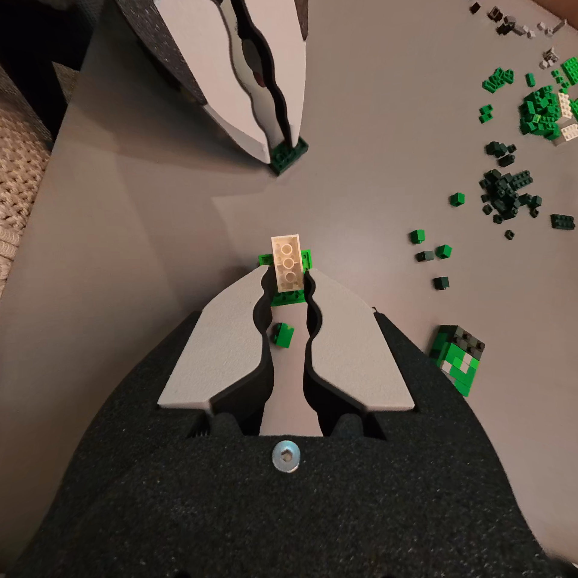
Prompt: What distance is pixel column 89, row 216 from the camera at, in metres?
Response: 0.154 metres

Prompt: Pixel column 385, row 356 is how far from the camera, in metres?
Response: 0.076 metres

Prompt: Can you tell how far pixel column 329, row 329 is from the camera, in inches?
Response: 3.4 inches

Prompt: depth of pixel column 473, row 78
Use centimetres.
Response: 27.3 centimetres

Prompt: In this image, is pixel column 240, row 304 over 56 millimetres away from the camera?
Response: yes

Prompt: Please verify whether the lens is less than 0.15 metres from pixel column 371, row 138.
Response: no

